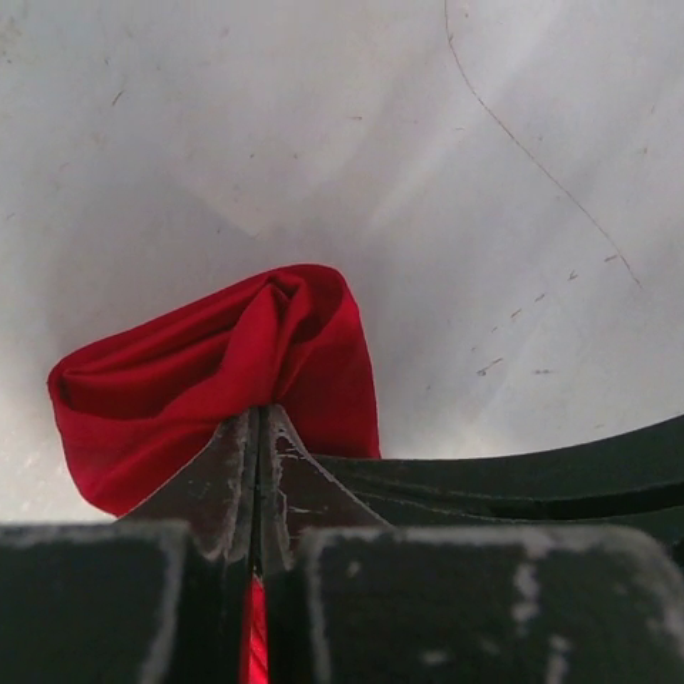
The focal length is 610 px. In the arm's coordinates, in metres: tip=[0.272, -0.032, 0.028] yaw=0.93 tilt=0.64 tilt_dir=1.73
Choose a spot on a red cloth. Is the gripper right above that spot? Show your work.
Red cloth: pixel (262, 345)
Spot straight below the gripper: (226, 380)
Offset right in the picture ≈ 0.001 m
Offset up in the picture ≈ 0.018 m
Picture right, in the arm's axes = (cos(yaw), sin(yaw)) = (cos(0.93), sin(0.93)) = (0.598, 0.802)
Picture up, in the arm's axes = (-sin(yaw), cos(yaw)) = (-0.802, 0.598)
Move = offset right × picture right + offset up × picture up = 0.001 × (0.598, 0.802) + 0.018 × (-0.802, 0.598) = (-0.014, 0.012) m
Goal = tip + move = (0.272, -0.032) + (-0.014, 0.012) = (0.258, -0.020) m
Distance to move = √((-0.014)² + 0.012²) = 0.018 m
Lined up (within 0.02 m)? 0.018 < 0.02, so yes
